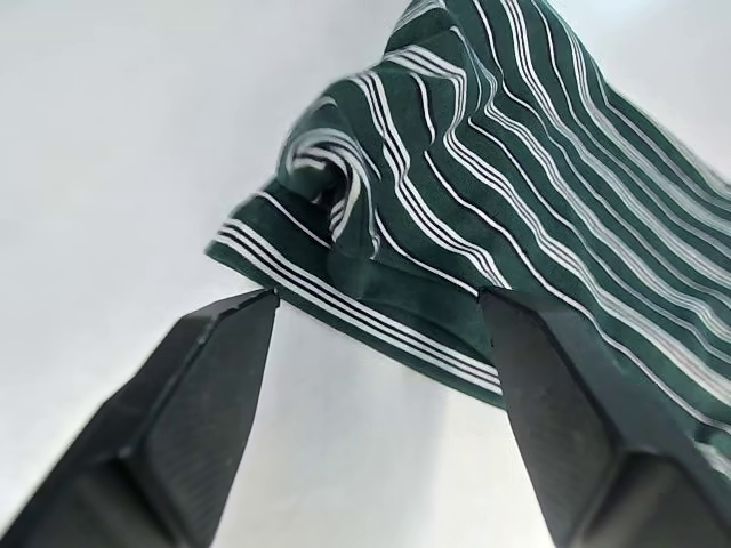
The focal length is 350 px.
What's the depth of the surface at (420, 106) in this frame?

5.6 inches.

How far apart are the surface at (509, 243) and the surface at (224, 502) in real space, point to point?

5.7 inches.

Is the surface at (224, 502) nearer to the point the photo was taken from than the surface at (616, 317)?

Yes.

